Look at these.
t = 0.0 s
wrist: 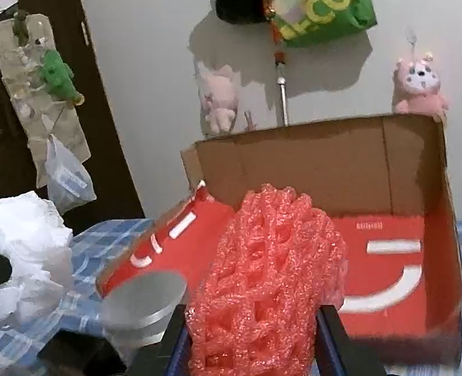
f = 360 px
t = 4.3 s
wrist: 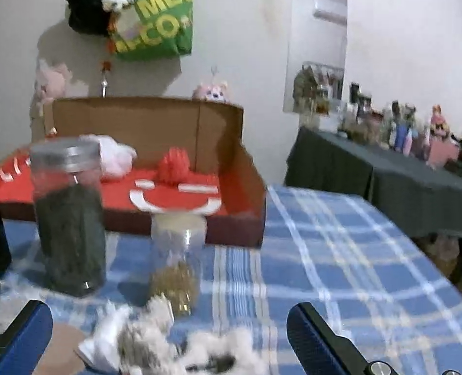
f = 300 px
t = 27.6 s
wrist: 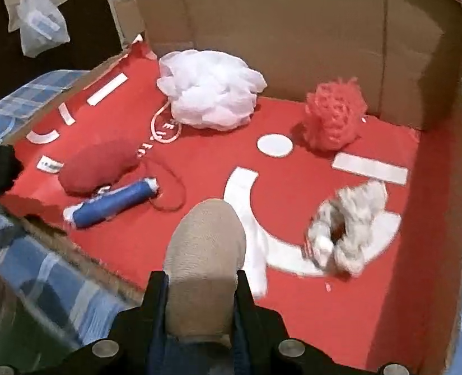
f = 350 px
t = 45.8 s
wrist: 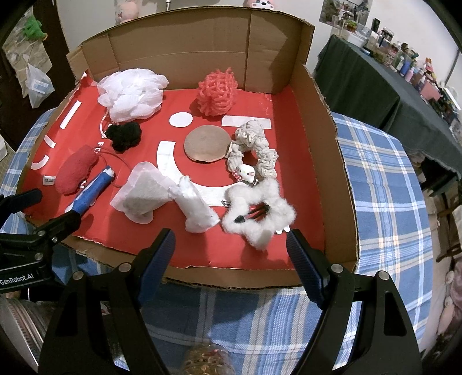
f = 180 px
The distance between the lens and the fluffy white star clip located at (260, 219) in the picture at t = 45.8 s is 15.6cm.
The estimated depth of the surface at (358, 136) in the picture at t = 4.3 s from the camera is 121.0cm.
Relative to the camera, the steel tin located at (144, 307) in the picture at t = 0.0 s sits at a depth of 19.0cm.
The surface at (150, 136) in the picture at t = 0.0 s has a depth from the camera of 172.8cm.
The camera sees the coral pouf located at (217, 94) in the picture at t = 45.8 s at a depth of 18.0cm.
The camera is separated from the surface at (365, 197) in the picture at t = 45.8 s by 18.0cm.
